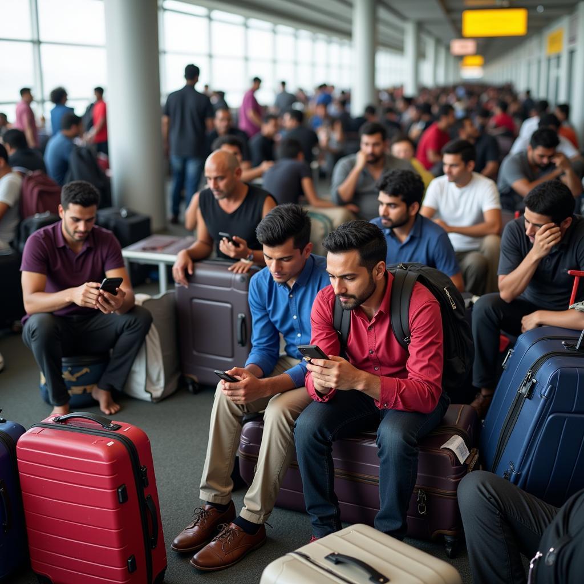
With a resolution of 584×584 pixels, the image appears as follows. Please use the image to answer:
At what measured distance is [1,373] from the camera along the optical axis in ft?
14.5

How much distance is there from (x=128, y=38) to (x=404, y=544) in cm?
634

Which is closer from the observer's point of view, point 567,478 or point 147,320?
point 567,478

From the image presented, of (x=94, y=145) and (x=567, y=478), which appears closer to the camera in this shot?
(x=567, y=478)

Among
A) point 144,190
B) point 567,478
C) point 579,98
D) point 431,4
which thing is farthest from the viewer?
point 431,4

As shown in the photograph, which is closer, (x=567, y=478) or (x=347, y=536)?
(x=347, y=536)

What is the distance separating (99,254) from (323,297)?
5.60 ft

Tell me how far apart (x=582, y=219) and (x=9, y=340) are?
12.9ft

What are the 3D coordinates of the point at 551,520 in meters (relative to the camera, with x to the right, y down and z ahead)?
(0.78, 0.69, 2.05)

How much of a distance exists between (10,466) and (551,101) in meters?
23.4

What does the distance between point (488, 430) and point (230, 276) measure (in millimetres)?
1672

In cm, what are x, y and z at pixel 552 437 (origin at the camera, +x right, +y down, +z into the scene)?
(91, 51, 239)

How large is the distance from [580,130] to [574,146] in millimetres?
7428

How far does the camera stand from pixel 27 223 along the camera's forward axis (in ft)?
17.0

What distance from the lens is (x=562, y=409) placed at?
2371 mm

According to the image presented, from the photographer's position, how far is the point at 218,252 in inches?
171

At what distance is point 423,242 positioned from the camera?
12.3 feet

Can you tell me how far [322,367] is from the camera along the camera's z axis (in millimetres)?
2363

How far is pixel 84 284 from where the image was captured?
3.55m

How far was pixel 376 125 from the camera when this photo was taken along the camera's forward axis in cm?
525

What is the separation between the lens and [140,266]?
6141 millimetres

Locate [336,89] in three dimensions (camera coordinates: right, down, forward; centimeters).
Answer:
(190, -862, 2897)

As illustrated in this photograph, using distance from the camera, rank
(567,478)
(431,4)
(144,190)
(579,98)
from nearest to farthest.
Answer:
(567,478)
(144,190)
(579,98)
(431,4)
